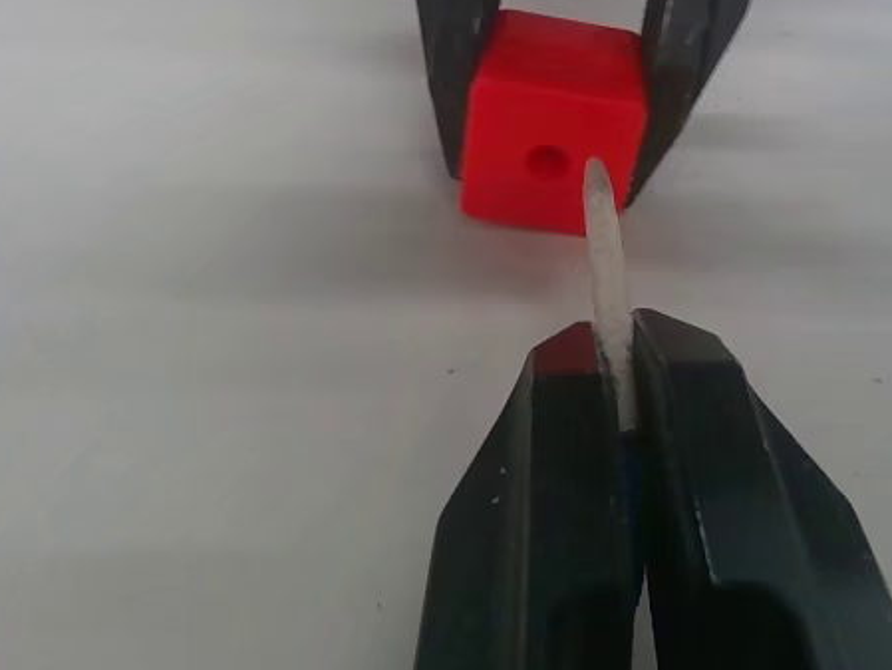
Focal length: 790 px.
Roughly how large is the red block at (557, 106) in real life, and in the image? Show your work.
Real span ≈ 3.5 cm
Endpoints: (538, 227), (572, 21)
Span in the image = √((572 - 538)² + (227 - 21)²) = 209 px
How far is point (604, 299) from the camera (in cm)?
9.3
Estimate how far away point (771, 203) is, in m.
0.142
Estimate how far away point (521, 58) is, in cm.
12.2
